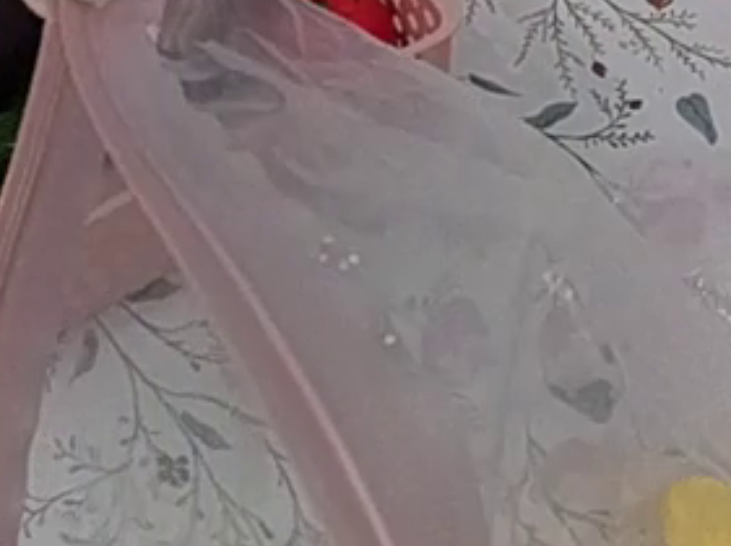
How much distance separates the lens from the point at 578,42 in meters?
0.45

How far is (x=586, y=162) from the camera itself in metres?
0.41

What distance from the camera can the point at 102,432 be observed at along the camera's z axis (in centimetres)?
41.9

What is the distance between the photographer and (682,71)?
0.43 m

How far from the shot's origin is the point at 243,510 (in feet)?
1.32

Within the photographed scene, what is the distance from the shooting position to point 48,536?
0.41m
